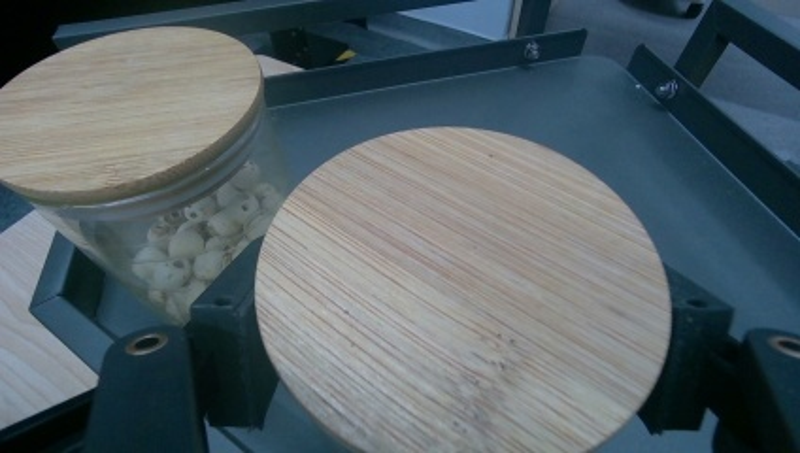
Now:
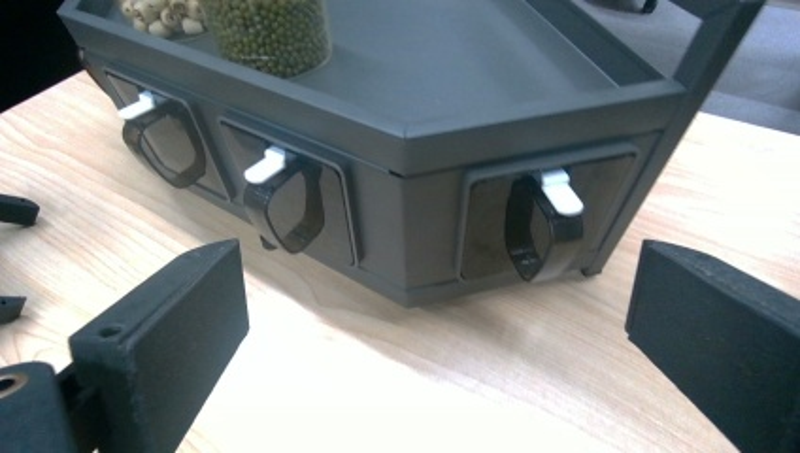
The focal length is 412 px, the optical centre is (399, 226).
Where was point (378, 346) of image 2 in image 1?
out of view
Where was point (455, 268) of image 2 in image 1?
out of view
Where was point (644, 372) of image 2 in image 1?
out of view
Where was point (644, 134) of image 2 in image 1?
out of view
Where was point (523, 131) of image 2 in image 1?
out of view
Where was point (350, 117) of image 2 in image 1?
out of view
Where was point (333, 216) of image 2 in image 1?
out of view
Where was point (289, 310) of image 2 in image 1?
out of view
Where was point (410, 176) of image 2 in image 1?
out of view
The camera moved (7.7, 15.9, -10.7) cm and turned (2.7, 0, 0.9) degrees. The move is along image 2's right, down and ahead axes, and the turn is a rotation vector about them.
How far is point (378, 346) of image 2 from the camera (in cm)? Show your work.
Same point in image 1: out of view, so can't triangulate
Depth by eye ≈ 25.0 cm
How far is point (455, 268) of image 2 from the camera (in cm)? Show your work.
Same point in image 1: out of view, so can't triangulate
Depth by eye ≈ 21.3 cm
